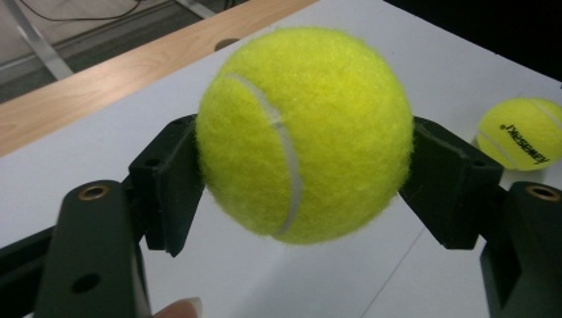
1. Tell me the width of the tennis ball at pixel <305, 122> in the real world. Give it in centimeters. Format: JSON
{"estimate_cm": 6.8}
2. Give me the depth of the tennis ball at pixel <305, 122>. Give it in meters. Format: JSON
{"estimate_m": 0.076}
